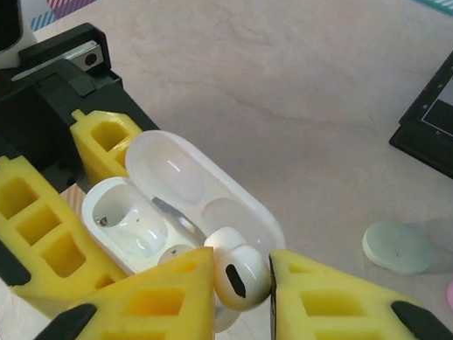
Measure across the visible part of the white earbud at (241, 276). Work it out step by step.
Real span ≈ 2.2 cm
Edge pixels: (229, 227), (249, 308)
Apparent span = √((249 − 229)² + (308 − 227)²) = 83 px
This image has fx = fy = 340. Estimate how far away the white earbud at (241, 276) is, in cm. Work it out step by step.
Distance = focal length × real span / apparent span = 340 × 2.2 / 83 = 9.0 cm
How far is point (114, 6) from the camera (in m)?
0.613
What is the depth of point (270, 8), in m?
0.580
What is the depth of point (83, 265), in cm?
10.3
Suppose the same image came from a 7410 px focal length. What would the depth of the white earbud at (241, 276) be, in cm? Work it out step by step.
Distance = focal length × real span / apparent span = 7410 × 2.2 / 83 = 196.4 cm
